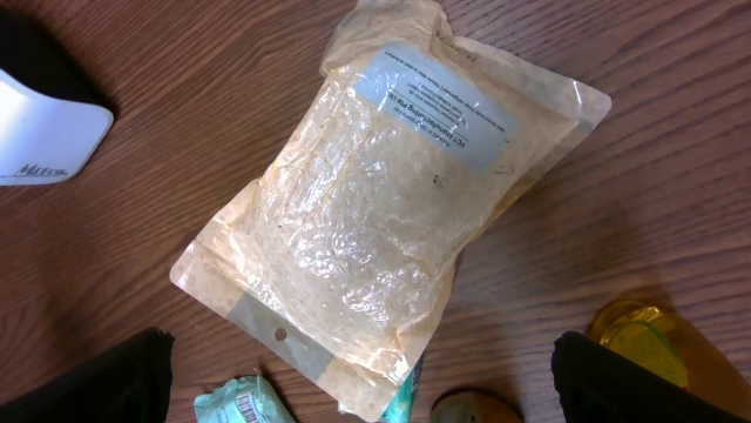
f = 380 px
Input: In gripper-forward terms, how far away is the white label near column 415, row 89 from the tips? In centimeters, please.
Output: About 11.9cm.
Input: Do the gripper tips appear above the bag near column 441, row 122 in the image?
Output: No.
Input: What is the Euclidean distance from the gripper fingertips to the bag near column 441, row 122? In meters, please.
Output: Something like 0.126m.
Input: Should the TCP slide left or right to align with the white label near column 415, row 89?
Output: That's right.
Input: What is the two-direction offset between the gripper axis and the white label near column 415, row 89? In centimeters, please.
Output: It's 2.0cm right and 4.8cm up in the gripper's frame.
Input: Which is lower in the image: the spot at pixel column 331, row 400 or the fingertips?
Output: In the image, the spot at pixel column 331, row 400 appears lower than the fingertips.
